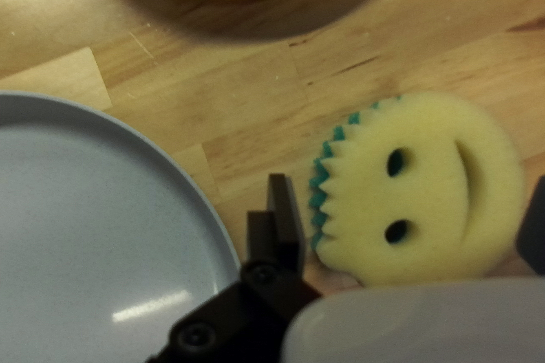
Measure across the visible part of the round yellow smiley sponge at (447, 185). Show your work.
Real span ≈ 9.8 cm
Endpoints: (313, 194), (523, 180)
Apparent span = sqrt((523 - 313)^2 + (194 - 180)^2) = 210 px
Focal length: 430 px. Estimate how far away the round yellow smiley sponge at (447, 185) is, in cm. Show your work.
Depth = focal length * real span / apparent span = 430 * 9.8 / 210 = 20.1 cm
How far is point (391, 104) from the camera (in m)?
0.206
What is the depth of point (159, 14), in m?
0.236
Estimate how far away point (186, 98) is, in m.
0.241
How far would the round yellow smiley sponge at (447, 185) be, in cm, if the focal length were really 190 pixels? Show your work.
Depth = focal length * real span / apparent span = 190 * 9.8 / 210 = 8.9 cm
